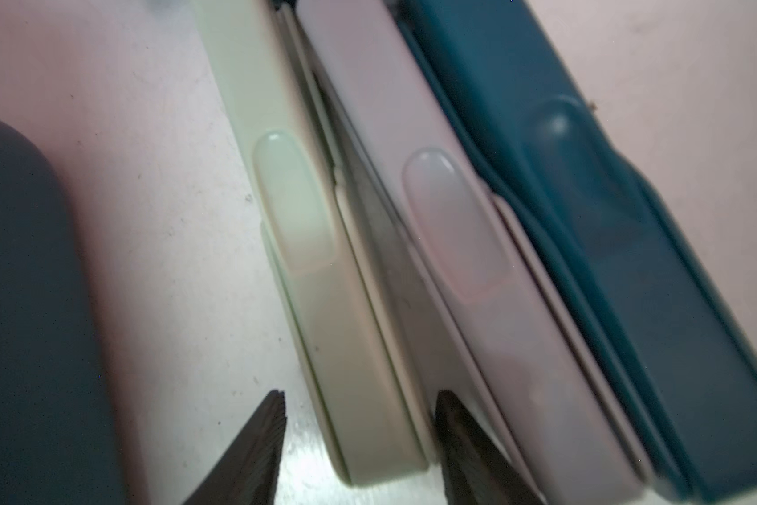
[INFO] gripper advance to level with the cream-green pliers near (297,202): 0.009 m
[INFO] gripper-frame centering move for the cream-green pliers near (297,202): left by 0.017 m, up by 0.061 m
